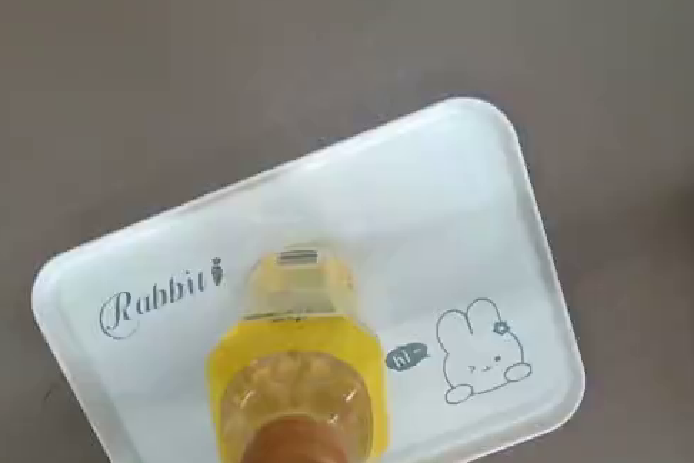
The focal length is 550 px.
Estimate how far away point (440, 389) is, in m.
0.364
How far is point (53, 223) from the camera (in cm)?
33.3
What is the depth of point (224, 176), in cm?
33.0
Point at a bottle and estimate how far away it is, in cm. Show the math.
Location: (296, 372)
Endpoints: (211, 406), (385, 392)
Span in the image = sqrt((385 - 211)**2 + (406 - 392)**2) = 175 px
Real span ~ 5.8 cm
Depth = focal length * real span / span in the image = 550 * 5.8 / 175 = 18.2 cm
